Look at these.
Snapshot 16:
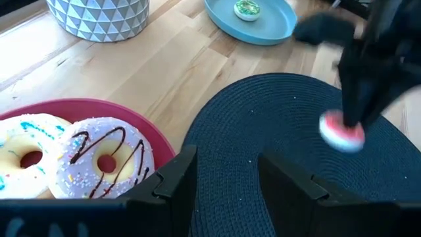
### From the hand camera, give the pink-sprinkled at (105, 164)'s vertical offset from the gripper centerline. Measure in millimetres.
down by 43

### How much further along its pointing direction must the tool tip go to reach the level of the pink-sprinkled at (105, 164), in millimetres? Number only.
64

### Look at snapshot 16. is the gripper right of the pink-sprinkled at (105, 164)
yes

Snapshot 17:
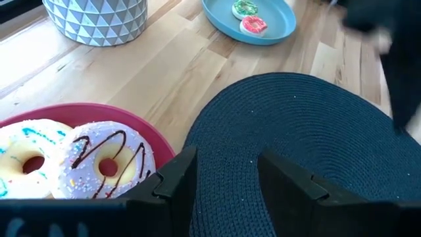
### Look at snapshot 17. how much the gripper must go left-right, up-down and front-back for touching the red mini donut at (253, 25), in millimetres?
right by 62 / up by 84 / forward by 311

